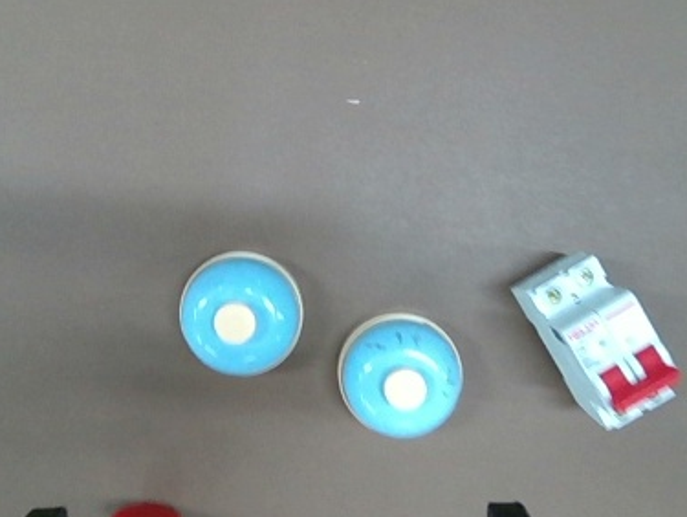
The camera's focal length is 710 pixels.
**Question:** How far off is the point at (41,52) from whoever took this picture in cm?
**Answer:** 37cm

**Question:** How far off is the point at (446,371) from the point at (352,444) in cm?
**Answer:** 7cm

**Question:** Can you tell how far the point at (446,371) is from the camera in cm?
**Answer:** 34cm

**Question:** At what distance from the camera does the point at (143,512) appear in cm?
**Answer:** 37cm

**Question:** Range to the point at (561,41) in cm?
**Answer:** 37cm

